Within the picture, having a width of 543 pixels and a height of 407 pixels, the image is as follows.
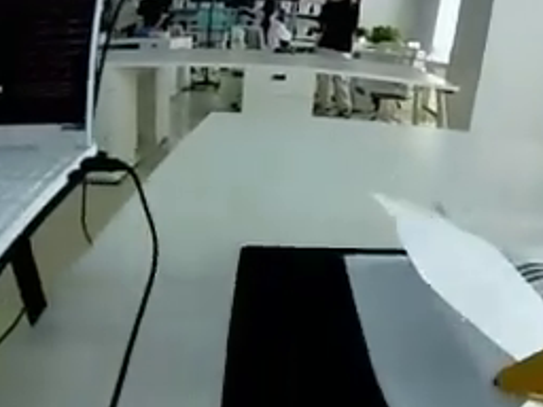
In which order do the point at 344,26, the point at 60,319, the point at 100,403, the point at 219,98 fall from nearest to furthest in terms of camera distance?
the point at 100,403 → the point at 60,319 → the point at 344,26 → the point at 219,98

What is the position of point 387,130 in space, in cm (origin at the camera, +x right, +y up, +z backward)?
(27.7, 18.3, -106.4)

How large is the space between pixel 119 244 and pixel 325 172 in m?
0.371

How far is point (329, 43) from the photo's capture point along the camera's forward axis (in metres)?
4.622

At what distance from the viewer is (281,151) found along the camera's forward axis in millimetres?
851

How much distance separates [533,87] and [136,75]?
2.686 metres

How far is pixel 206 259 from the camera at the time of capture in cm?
47.1

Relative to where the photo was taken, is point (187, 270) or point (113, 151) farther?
point (113, 151)

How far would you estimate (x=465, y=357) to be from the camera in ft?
1.038

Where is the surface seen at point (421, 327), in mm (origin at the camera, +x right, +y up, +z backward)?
(125, -106, -355)

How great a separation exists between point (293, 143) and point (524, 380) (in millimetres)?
759

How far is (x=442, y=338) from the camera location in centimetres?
34.2

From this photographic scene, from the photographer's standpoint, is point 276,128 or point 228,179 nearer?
point 228,179

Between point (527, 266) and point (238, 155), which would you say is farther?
point (238, 155)

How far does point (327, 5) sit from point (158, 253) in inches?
181.39

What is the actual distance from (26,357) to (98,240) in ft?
0.667

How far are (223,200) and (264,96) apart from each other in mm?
1938

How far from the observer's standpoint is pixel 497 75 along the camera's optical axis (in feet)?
8.691

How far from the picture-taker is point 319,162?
0.794 m

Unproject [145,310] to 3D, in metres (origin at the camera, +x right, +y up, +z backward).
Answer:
(-0.118, -0.091, -0.387)

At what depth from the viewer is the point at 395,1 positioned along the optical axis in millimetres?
6074

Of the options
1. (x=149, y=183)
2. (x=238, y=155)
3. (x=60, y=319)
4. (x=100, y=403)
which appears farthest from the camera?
(x=238, y=155)

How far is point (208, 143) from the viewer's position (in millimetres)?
889
